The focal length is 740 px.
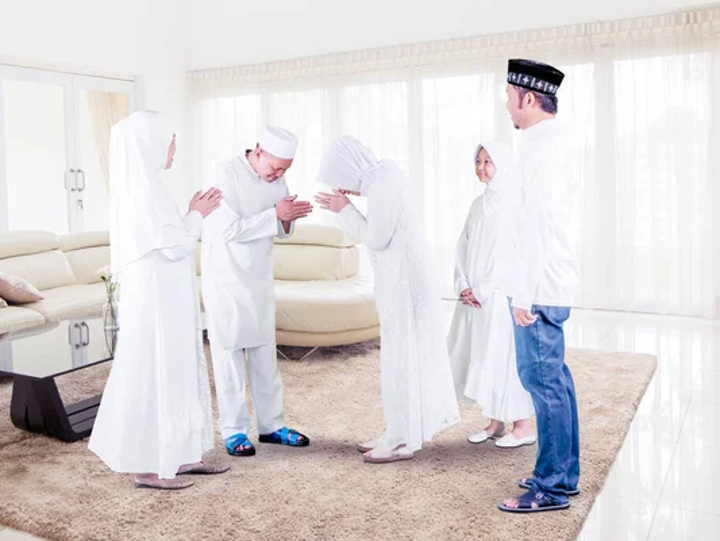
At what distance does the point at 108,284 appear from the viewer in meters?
4.22

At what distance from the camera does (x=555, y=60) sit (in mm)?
6370

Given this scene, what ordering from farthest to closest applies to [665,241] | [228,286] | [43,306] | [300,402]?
[665,241]
[43,306]
[300,402]
[228,286]

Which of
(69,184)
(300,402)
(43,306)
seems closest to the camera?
(300,402)

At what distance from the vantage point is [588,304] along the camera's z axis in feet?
21.3

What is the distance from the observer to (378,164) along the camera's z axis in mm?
3025

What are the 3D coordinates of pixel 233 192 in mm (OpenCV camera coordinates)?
(-542, -331, 3136)

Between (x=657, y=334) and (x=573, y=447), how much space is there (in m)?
3.18

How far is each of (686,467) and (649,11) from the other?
422cm

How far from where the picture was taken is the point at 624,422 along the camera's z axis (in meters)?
3.46

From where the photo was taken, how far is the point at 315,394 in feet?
13.3

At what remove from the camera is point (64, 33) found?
6898mm

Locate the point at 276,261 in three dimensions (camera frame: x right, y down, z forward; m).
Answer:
(-0.66, -0.07, 5.81)

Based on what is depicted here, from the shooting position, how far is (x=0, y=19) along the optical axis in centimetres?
634

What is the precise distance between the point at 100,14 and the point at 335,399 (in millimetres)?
5235

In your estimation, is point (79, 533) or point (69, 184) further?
point (69, 184)

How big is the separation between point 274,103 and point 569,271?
237 inches

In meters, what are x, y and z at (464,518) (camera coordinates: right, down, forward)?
(0.35, 0.84, 2.50)

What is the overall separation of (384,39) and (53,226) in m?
3.70

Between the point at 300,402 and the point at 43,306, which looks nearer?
the point at 300,402

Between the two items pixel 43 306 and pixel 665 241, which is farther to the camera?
pixel 665 241

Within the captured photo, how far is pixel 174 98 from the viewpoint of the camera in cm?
828

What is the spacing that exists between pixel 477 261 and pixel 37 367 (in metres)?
2.09
